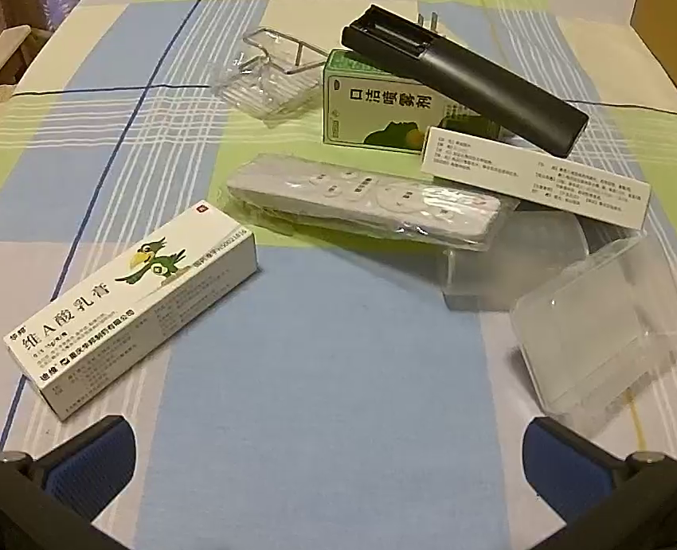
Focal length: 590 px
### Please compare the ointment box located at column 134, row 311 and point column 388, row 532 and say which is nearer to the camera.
Point column 388, row 532

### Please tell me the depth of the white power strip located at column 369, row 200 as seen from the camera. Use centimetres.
29.3 cm

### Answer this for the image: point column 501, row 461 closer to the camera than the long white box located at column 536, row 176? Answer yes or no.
Yes

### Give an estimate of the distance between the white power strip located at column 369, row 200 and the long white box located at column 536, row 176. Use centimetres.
8.5 cm

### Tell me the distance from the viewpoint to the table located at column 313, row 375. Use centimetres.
26.3 cm

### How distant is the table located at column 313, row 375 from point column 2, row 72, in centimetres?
124.0 cm

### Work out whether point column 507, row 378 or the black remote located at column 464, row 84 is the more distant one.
The black remote located at column 464, row 84

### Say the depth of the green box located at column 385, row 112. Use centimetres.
35.7 cm

